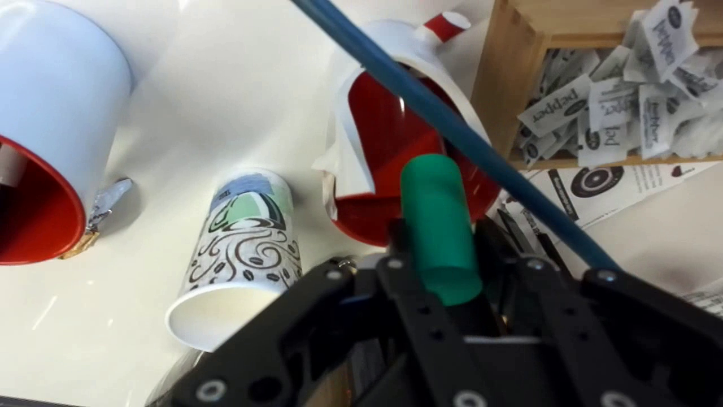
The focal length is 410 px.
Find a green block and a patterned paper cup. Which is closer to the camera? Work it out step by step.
Green block: pixel (438, 209), depth ≈ 16.6 cm
Patterned paper cup: pixel (246, 248), depth ≈ 25.6 cm
Comparison: 16.6 < 25.6
Closer: green block
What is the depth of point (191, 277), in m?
0.248
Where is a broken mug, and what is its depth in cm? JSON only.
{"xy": [378, 126], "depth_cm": 21.5}
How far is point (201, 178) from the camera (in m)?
0.322
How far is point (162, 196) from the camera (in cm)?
33.1
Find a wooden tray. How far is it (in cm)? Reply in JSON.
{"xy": [504, 68], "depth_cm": 24.0}
